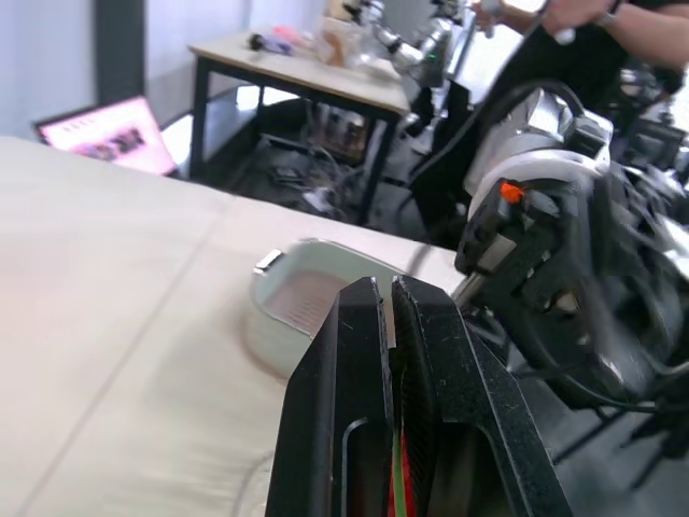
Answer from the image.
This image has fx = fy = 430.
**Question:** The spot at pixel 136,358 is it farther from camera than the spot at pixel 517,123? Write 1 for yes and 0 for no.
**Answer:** 1

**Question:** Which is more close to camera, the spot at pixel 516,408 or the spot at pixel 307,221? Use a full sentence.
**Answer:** Between the spot at pixel 516,408 and the spot at pixel 307,221, the lens is nearest to the spot at pixel 516,408.

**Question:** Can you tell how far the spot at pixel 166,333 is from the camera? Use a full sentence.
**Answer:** The spot at pixel 166,333 has a depth from the camera of 0.396 meters.

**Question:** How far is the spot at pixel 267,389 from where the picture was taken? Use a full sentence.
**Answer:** The camera is separated from the spot at pixel 267,389 by 0.374 meters.

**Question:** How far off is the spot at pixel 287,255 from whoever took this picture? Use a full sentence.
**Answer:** The picture puts the spot at pixel 287,255 at a depth of 0.421 meters.

